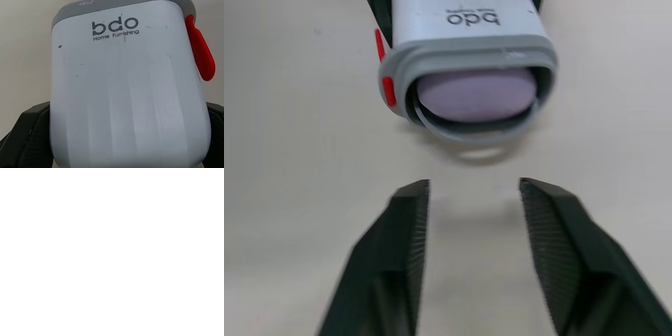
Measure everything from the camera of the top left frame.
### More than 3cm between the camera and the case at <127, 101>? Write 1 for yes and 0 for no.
1

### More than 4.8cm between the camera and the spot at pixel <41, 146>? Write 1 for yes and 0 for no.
1

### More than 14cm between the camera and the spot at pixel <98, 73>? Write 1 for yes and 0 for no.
0

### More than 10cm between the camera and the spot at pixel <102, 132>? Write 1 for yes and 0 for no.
0

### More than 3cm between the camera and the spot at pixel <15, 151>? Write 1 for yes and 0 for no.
1

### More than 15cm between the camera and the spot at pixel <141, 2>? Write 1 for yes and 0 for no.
0

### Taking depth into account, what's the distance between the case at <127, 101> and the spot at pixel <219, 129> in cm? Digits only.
3.4

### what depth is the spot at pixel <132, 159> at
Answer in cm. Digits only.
6.5

